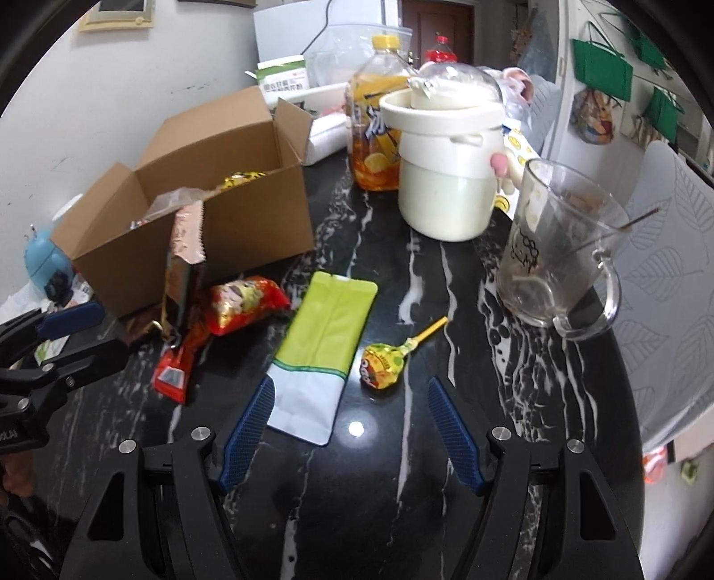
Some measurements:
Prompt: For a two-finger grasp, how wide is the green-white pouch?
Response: About 4.9 cm

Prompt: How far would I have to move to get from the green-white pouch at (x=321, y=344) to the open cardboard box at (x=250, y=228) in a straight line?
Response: About 11.3 cm

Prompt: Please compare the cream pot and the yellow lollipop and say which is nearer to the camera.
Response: The yellow lollipop

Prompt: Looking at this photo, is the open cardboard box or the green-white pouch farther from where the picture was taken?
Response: The open cardboard box

